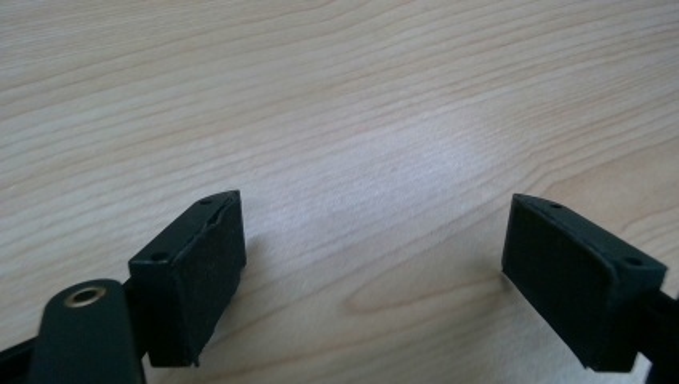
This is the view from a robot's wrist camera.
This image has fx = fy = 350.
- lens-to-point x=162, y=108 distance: 5.1 inches.
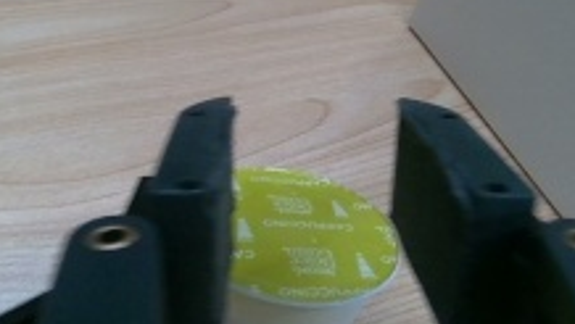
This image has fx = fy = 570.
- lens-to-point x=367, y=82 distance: 8.7 inches.
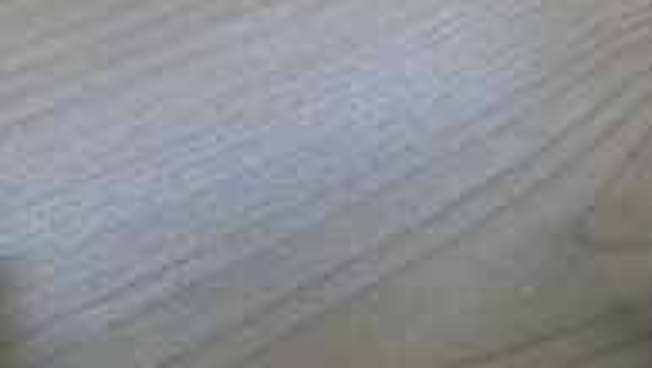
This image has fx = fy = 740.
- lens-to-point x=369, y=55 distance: 4.6 inches.
